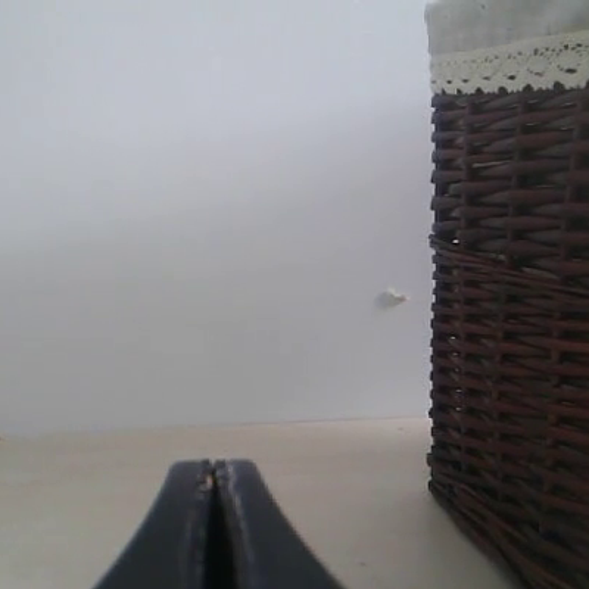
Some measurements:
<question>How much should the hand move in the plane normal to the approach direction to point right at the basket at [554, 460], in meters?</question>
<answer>0.186 meters right; 0.136 meters down</answer>
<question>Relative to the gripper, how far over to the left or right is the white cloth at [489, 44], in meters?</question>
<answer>0.154 meters right</answer>
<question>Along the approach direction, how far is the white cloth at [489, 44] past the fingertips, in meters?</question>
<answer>0.329 meters</answer>
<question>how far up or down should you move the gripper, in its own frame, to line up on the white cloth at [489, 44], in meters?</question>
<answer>0.073 meters up</answer>
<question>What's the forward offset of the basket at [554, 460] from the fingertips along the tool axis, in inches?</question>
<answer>9.5 inches</answer>
